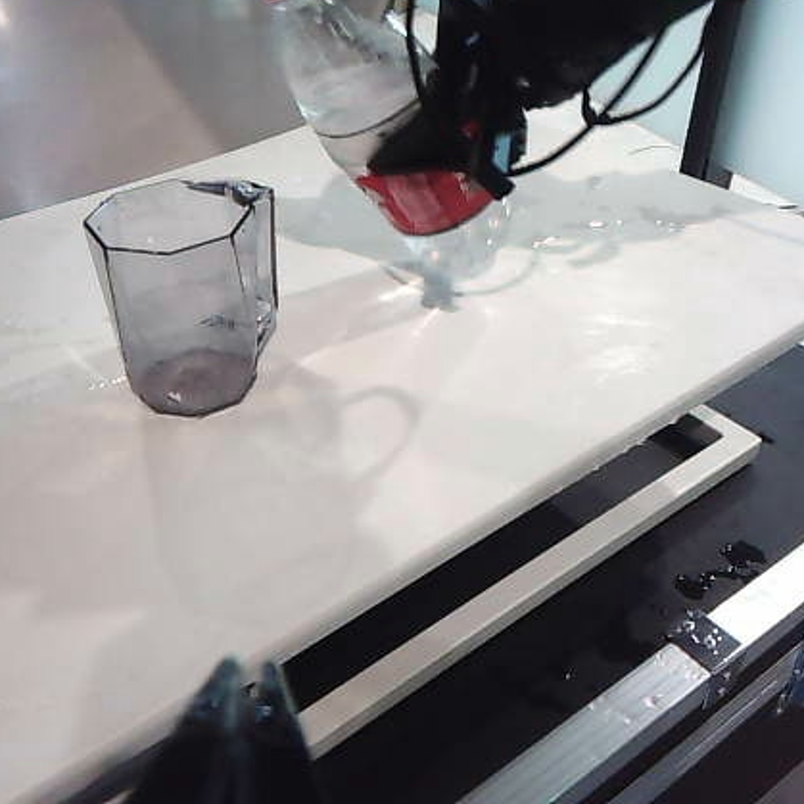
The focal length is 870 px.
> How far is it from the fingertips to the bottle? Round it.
About 16 inches
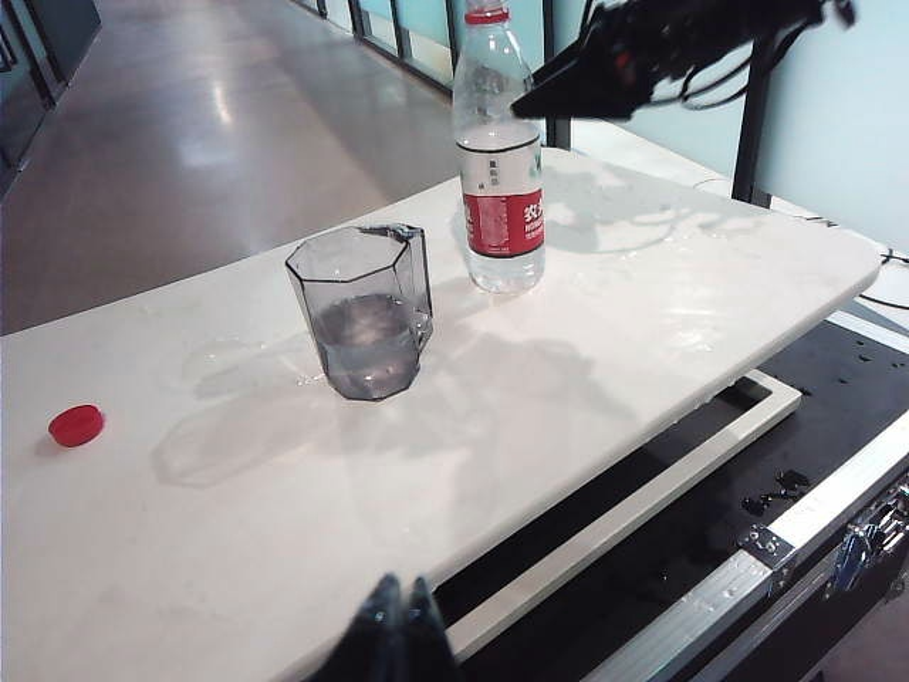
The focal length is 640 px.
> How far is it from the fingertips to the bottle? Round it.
About 17 inches
